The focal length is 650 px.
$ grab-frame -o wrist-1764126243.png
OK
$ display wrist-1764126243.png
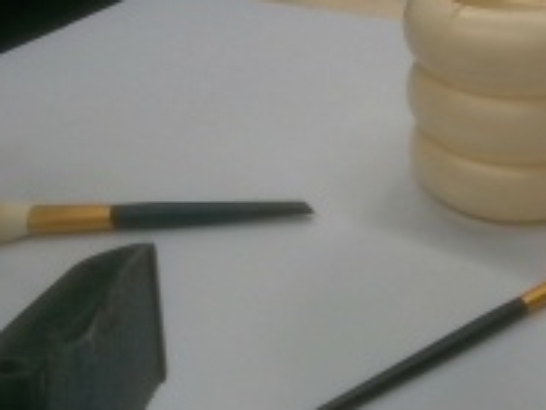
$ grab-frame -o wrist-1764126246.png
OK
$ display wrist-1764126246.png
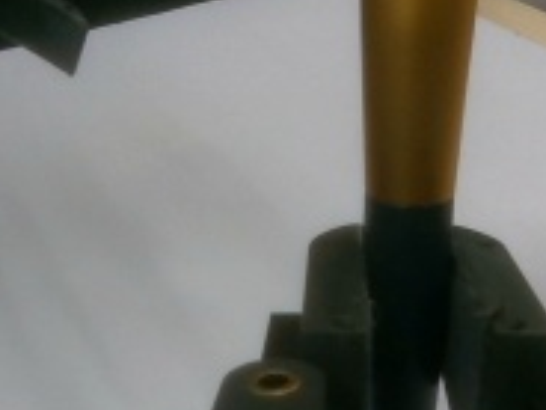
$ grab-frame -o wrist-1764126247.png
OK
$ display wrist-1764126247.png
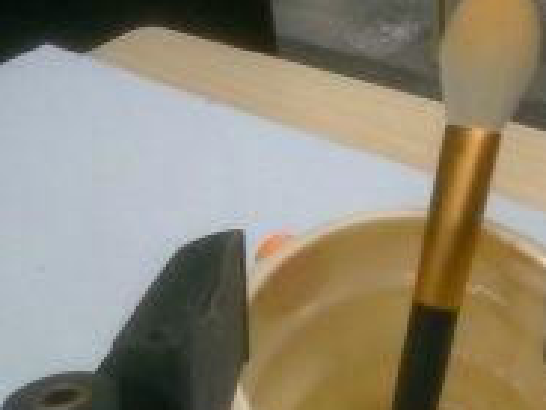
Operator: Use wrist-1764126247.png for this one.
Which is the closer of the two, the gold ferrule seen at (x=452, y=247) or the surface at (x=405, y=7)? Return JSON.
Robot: {"answer": "gold ferrule seen at (x=452, y=247)"}
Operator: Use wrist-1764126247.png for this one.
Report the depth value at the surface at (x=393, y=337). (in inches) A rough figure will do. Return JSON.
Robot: {"answer_in": 8}
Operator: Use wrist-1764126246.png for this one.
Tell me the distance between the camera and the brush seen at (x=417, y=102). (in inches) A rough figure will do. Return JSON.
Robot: {"answer_in": 3}
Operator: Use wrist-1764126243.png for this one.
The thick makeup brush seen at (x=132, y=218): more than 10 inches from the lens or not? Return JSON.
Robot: {"answer": true}
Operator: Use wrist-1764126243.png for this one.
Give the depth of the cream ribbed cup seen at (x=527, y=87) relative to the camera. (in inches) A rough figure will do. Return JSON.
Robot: {"answer_in": 10}
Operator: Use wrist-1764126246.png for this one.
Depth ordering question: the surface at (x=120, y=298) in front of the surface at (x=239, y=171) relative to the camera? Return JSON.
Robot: {"answer": true}
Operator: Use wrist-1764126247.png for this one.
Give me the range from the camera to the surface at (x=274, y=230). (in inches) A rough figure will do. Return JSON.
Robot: {"answer_in": 13}
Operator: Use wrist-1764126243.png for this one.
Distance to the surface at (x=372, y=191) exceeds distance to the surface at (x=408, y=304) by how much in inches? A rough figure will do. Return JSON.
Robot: {"answer_in": 3}
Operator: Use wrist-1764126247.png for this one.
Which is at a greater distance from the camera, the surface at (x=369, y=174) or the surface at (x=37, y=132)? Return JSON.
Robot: {"answer": "surface at (x=37, y=132)"}
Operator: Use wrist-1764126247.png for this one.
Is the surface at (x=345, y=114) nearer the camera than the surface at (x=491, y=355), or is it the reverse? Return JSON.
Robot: {"answer": "surface at (x=491, y=355)"}
